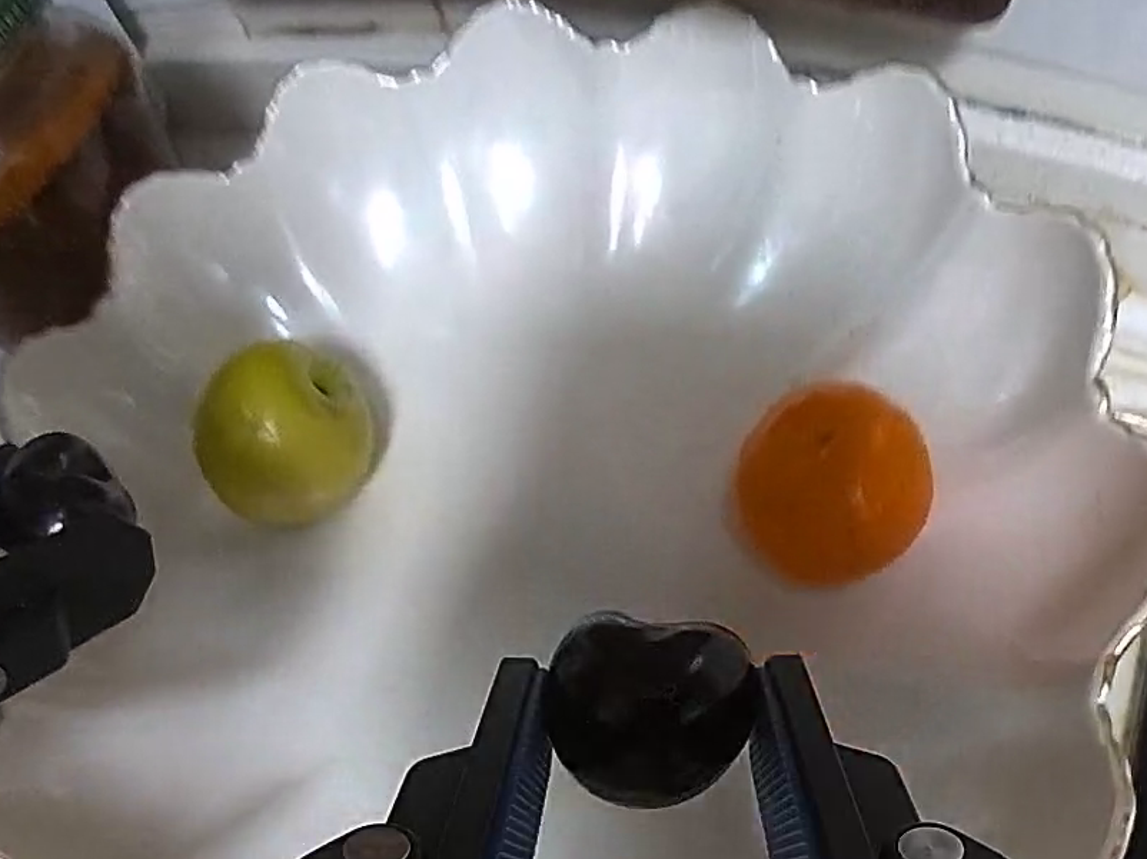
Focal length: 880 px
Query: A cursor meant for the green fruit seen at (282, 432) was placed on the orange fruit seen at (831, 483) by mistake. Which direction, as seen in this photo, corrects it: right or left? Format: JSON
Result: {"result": "left"}
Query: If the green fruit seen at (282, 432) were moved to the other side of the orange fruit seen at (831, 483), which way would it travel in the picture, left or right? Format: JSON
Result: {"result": "right"}
